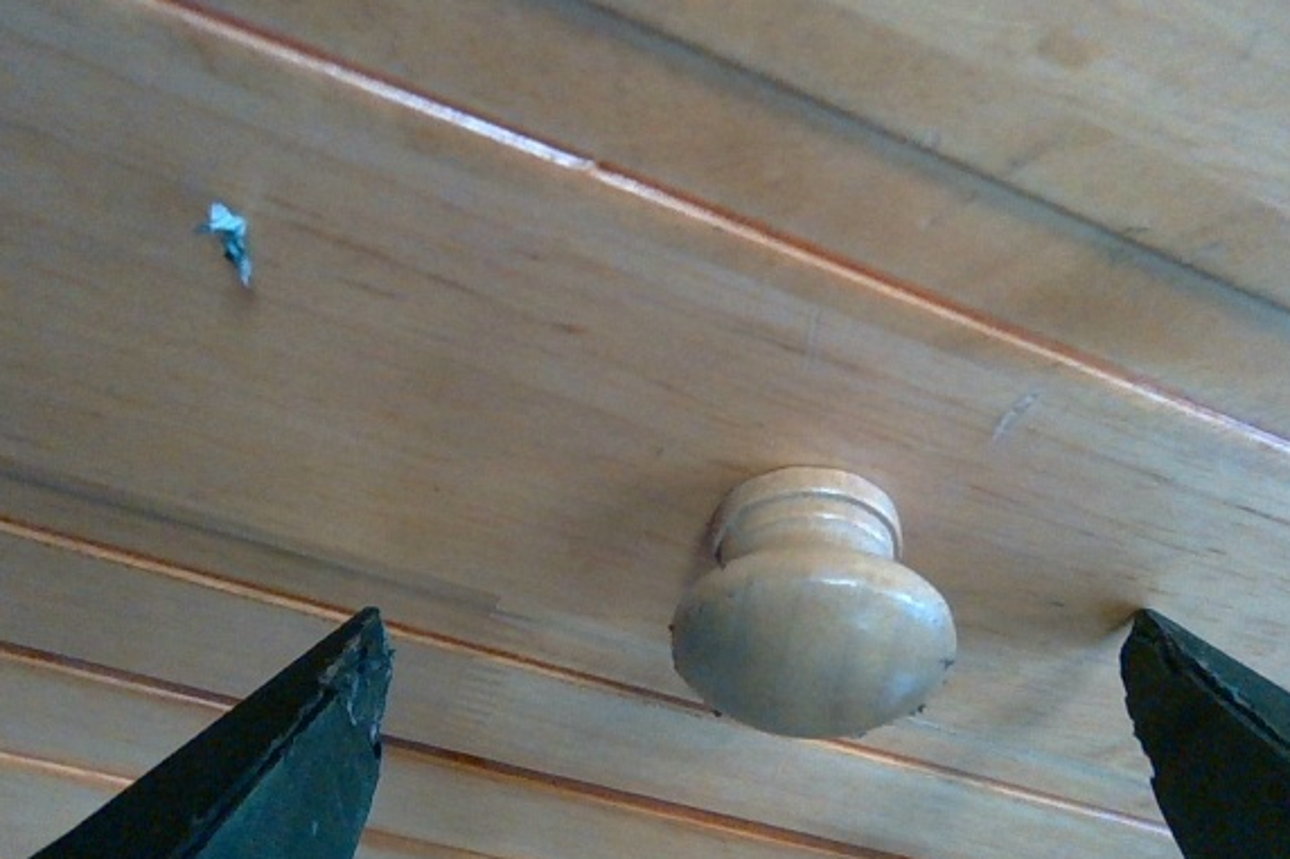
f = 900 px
The breadth of the round knob near 810,639 is about 2.2 centimetres.
In camera coordinates, the round knob near 810,639 has a depth of 7.8 centimetres.
